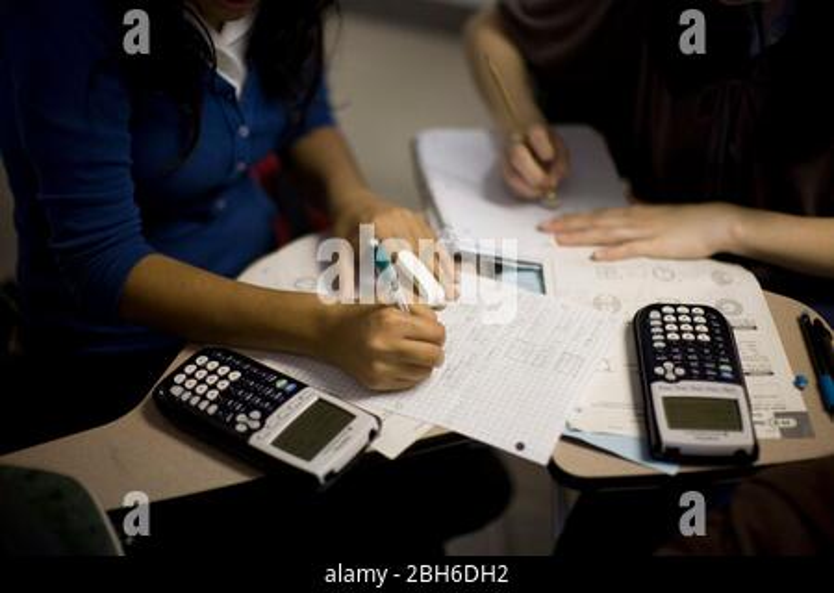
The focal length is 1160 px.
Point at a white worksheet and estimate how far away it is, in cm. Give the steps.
Position in the image: (493, 373)
Opposite edges: (264, 362), (605, 351)
Size in pixels = sqrt((605 - 264)^2 + (362 - 351)^2) = 341 px
True size: about 26.2 cm
Distance from the camera = focal length * true size / size in pixels = 1160 * 26.2 / 341 = 89.1 cm
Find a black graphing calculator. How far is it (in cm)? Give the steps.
Position in the image: (265, 414)
Opposite edges: (164, 378), (366, 447)
Size in pixels = sqrt((366 - 164)^2 + (447 - 378)^2) = 213 px
True size: about 15.7 cm
Distance from the camera = focal length * true size / size in pixels = 1160 * 15.7 / 213 = 85.5 cm
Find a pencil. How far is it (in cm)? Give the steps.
Position in the image: (516, 121)
Opposite edges: (484, 54), (553, 206)
Size in pixels = sqrt((553 - 484)^2 + (206 - 54)^2) = 167 px
True size: about 15.3 cm
Distance from the camera = focal length * true size / size in pixels = 1160 * 15.3 / 167 = 106.3 cm
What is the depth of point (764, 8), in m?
0.958
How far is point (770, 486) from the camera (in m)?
1.059
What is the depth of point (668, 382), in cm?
85.9
